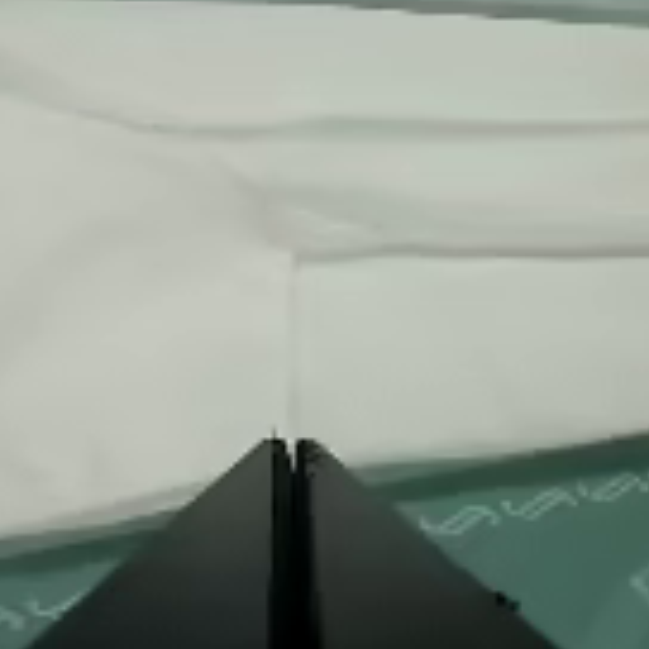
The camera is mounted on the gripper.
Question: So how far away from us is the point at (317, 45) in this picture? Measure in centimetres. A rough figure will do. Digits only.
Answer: 41

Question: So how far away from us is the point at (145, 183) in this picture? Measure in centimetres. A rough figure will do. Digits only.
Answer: 38

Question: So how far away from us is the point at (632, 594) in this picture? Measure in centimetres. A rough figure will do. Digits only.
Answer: 45

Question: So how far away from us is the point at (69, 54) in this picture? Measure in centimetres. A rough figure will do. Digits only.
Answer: 37

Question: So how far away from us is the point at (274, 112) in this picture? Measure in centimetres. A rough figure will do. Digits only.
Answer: 40

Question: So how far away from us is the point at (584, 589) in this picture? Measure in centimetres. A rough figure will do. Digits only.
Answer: 44

